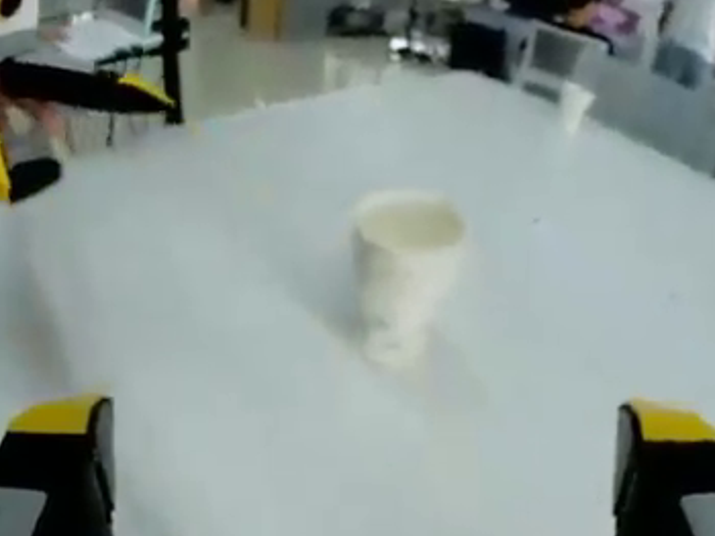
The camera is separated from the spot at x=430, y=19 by 176.2 in.
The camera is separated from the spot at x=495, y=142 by 27.5 in.
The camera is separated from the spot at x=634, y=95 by 34.1 in.
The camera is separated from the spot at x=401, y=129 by 27.4 in.
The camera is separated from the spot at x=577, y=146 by 29.3 in.
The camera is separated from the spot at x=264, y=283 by 15.0 in.
